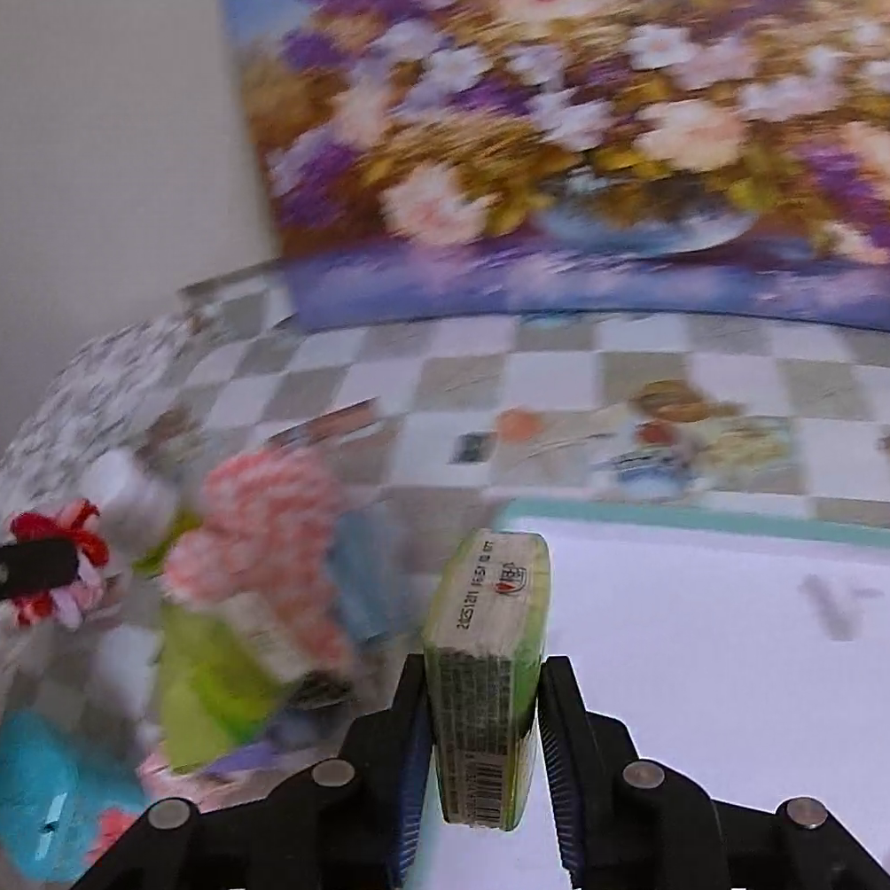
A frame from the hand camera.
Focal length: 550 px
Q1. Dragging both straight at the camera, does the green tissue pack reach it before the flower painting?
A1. Yes.

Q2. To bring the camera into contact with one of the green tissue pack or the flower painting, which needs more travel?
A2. The flower painting.

